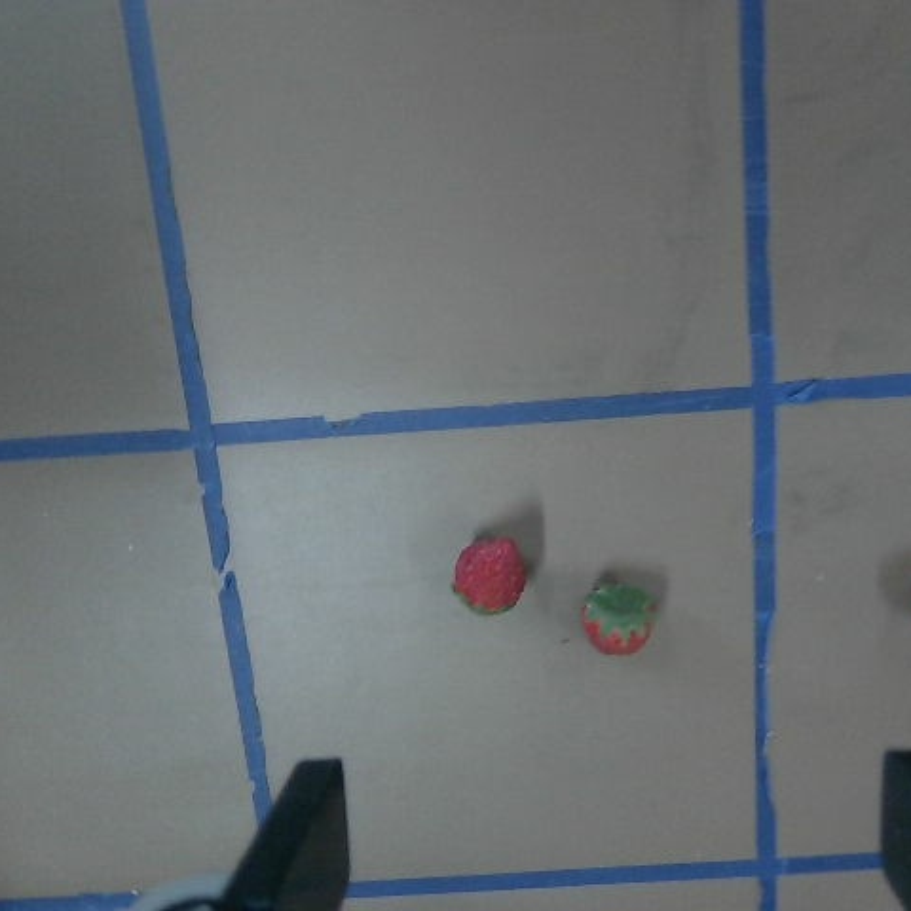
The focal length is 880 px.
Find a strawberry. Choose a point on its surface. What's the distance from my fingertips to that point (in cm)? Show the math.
Where the fingertips would meet: pixel (608, 775), depth: about 16.0 cm
Strawberry: pixel (490, 570), depth: about 37.0 cm
Ahead = object depth - fingertip depth = 37.0 - 16.0 = 21.0 cm
Right of the fingertips: about -3.3 cm
Down from the fingertips: about -1.1 cm
Straight-line distance = sqrt(ahead^2 + right^2 + down^2) = sqrt(21.0^2 + (-3.3)^2 + (-1.1)^2) = 21.3 cm
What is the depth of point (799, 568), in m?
0.398
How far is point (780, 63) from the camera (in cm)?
34.7
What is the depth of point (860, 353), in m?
0.375
